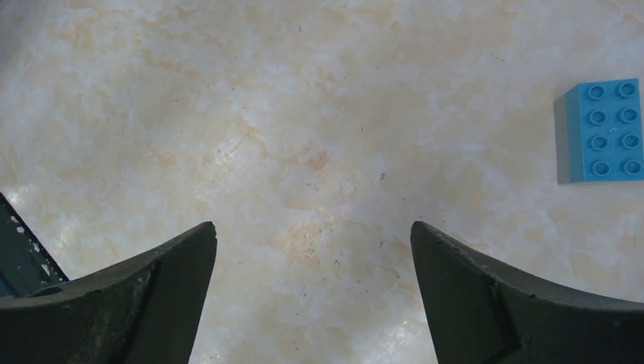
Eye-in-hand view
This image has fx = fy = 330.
Where in the image can you see the blue studded block? (600, 131)
